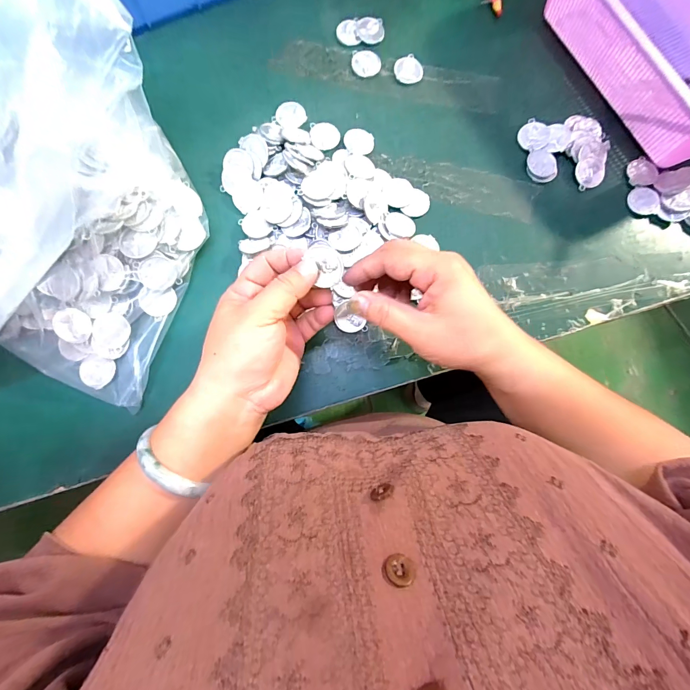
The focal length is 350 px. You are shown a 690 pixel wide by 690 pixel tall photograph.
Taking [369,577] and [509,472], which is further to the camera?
[509,472]

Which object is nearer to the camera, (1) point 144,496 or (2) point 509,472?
(2) point 509,472

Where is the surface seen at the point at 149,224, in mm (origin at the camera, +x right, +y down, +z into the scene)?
(-164, -101, 294)

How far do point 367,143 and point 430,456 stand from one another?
11.92 inches

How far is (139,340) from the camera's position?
1.007ft

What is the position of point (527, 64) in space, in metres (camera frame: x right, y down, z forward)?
(0.196, -0.302, 0.378)

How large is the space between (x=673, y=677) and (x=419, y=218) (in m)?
0.323

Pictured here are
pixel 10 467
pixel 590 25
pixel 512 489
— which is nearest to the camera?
pixel 512 489

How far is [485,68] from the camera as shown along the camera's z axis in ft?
1.230

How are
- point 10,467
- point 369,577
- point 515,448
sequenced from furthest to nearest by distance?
point 10,467
point 515,448
point 369,577

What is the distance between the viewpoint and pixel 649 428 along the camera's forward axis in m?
0.242

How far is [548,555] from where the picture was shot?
0.512 feet

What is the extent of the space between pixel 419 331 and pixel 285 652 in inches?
6.63

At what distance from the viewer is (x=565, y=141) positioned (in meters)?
0.347

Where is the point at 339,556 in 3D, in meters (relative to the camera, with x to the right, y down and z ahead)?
(-0.002, 0.094, 0.157)

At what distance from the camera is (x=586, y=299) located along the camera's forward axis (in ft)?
1.097

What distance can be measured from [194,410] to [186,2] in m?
0.419

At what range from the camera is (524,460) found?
0.197m

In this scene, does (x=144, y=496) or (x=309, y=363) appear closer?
(x=144, y=496)

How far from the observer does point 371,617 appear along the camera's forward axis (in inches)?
5.41

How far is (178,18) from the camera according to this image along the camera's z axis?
0.370 meters

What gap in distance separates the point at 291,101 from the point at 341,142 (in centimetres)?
6.7

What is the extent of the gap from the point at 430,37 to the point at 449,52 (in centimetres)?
2.6
